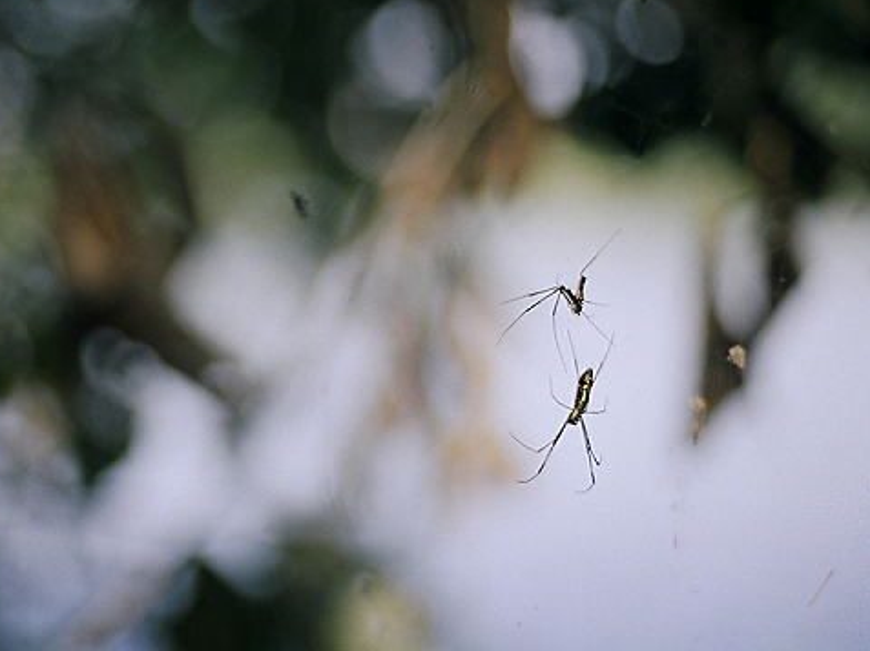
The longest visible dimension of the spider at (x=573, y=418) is 8 centimeters.
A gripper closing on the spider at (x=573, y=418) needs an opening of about 5 centimeters.
